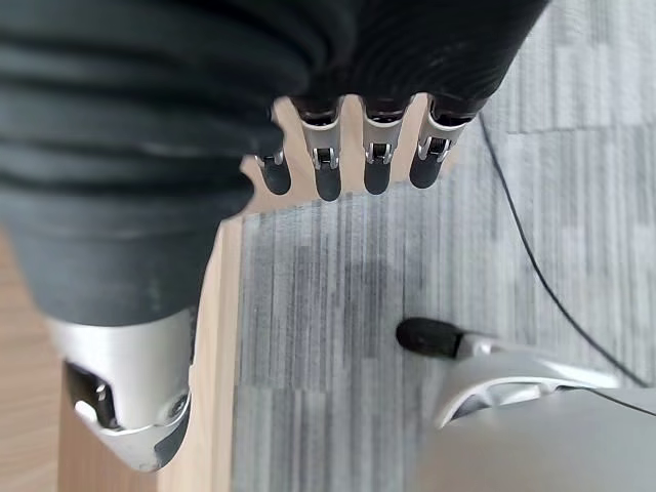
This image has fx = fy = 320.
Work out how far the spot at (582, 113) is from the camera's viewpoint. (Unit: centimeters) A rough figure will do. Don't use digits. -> fifty-five centimetres
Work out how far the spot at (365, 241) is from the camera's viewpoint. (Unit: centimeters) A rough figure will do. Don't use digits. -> sixty-one centimetres
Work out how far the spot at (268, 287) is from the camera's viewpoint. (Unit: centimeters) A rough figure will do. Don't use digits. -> sixty-four centimetres
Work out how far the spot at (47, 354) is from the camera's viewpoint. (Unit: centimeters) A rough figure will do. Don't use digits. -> sixty centimetres
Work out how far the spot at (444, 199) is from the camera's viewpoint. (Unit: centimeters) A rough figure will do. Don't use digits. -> fifty-eight centimetres
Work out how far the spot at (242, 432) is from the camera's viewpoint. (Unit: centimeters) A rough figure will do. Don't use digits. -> sixty-two centimetres
